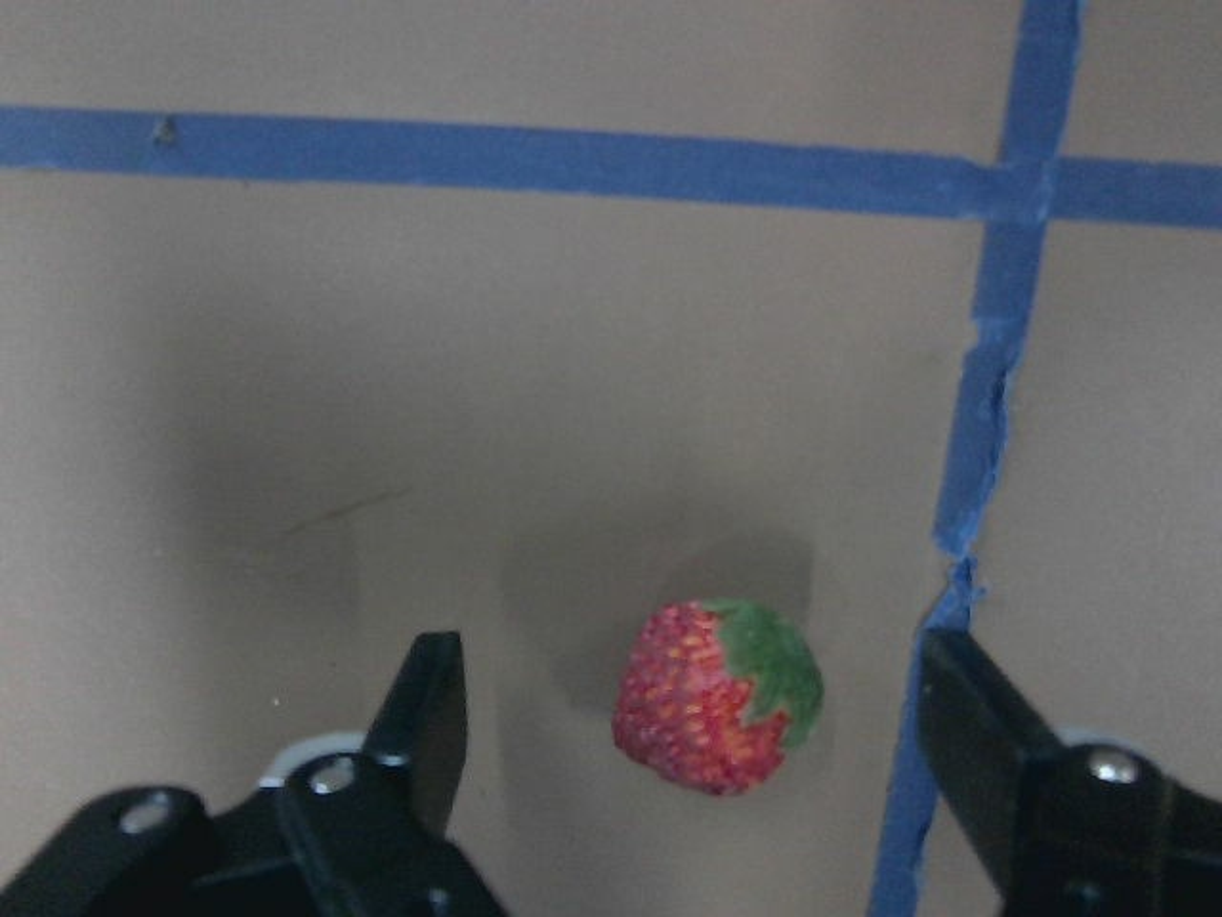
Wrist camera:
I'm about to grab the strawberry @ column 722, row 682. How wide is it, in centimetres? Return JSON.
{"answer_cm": 3.1}
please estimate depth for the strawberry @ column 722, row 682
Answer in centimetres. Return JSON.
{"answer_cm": 13.8}
